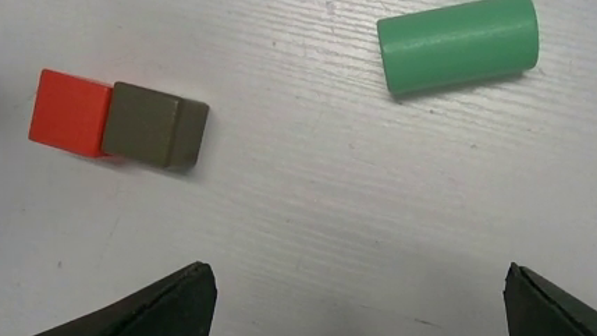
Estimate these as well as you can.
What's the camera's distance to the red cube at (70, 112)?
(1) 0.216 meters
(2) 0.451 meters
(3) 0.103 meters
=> 1
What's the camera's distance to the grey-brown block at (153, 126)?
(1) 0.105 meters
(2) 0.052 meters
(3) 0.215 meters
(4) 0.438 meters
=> 3
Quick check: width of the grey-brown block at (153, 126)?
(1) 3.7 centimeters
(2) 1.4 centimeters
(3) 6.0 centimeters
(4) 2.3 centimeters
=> 1
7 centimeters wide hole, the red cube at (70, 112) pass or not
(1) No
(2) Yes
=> 2
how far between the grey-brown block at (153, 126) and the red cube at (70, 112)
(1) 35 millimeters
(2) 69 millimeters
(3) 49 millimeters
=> 1
